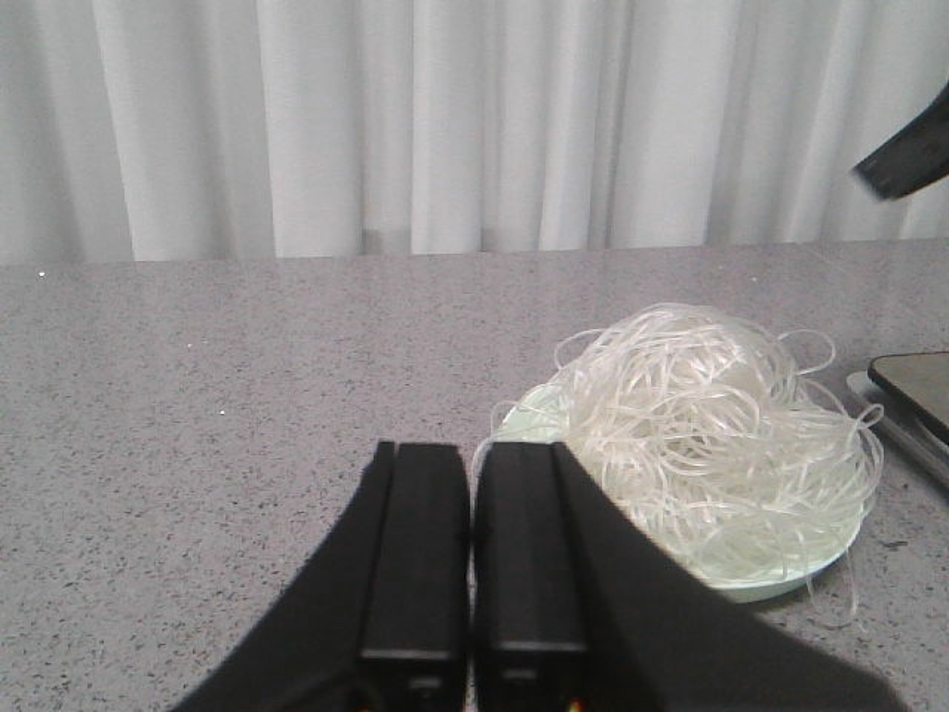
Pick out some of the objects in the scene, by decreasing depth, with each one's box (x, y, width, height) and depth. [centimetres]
1. white curtain: [0, 0, 949, 263]; 64.6 cm
2. pale green plate: [495, 386, 367, 216]; 43.5 cm
3. translucent white string pile: [491, 304, 391, 285]; 33.6 cm

